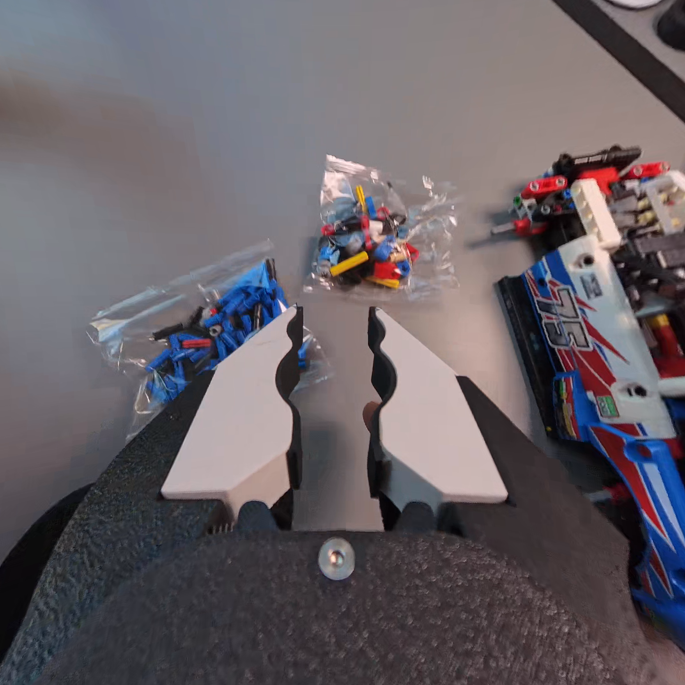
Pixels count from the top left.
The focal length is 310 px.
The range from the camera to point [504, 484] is 2.6 in.
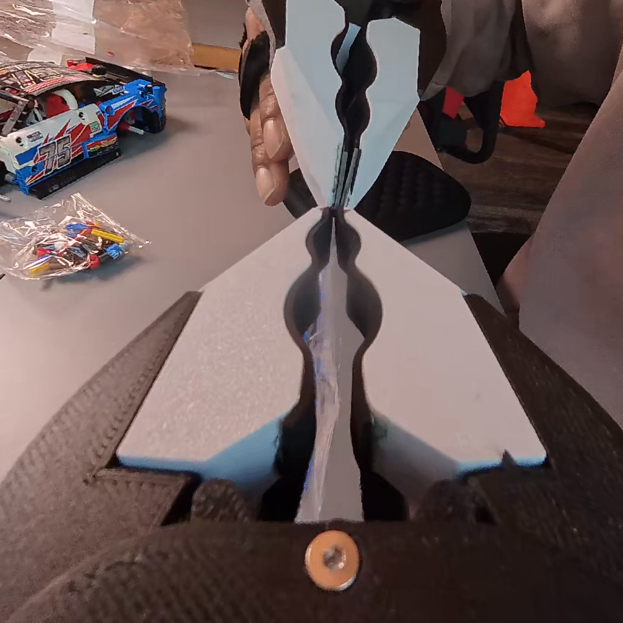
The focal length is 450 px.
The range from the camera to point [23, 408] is 10.3 in.
